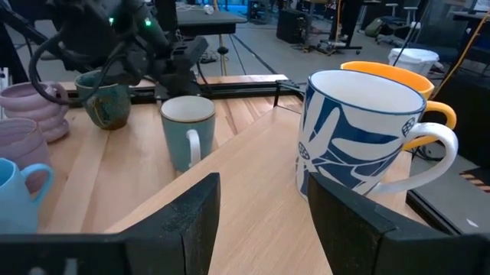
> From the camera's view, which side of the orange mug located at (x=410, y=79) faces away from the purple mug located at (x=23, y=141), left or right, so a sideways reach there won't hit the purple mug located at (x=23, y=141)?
Right
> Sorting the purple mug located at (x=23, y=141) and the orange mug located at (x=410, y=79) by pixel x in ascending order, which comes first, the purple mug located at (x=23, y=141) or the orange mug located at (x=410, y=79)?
The purple mug
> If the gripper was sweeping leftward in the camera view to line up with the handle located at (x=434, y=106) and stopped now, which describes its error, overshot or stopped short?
Overshot
